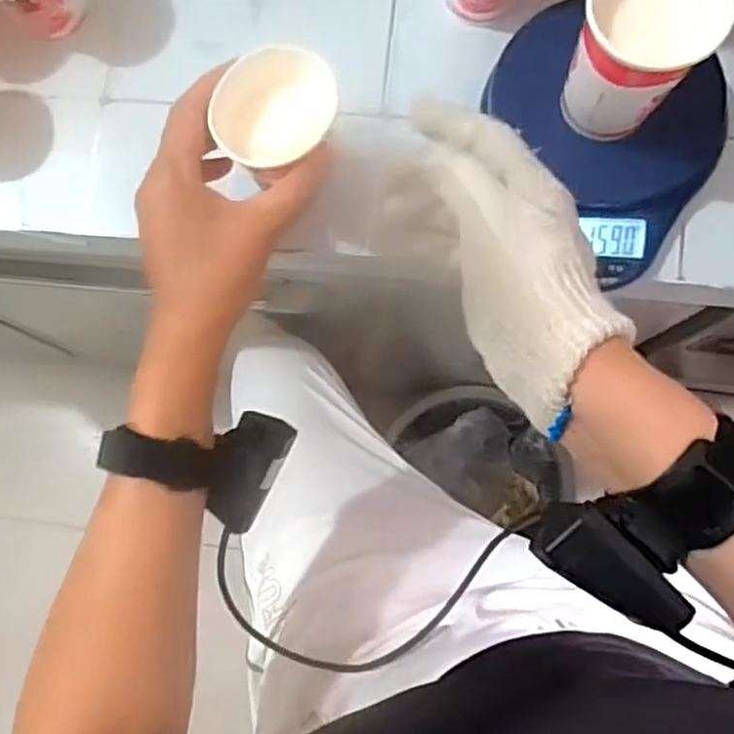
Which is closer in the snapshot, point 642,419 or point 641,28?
point 642,419

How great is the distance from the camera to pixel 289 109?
384mm

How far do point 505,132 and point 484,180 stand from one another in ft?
0.157

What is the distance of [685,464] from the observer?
0.300 meters

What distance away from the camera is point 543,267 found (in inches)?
12.10

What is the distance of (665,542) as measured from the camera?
0.311 m

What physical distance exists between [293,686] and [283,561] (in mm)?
105

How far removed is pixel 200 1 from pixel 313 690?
50.1cm

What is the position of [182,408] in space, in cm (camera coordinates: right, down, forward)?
(-9.8, 2.2, 35.3)

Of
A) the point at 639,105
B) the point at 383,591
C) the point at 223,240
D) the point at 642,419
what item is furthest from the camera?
the point at 383,591

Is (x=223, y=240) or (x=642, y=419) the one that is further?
(x=223, y=240)

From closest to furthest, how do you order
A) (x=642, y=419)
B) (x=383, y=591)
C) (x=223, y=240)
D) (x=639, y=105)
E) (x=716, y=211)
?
(x=642, y=419) → (x=223, y=240) → (x=639, y=105) → (x=716, y=211) → (x=383, y=591)

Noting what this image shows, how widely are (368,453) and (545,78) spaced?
33.1 cm

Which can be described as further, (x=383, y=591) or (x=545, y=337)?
(x=383, y=591)

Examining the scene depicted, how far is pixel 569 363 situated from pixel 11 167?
19.22 inches

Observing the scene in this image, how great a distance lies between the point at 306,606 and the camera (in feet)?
1.720

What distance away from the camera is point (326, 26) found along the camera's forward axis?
521 mm

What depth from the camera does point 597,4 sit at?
362 mm

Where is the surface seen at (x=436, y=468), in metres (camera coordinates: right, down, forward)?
(0.089, 0.137, 0.940)

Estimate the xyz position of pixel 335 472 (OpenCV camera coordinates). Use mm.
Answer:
(-31, 96, 618)

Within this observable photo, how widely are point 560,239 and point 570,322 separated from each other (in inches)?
1.53

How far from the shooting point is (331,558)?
21.42 inches

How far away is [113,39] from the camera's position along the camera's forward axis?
498 millimetres
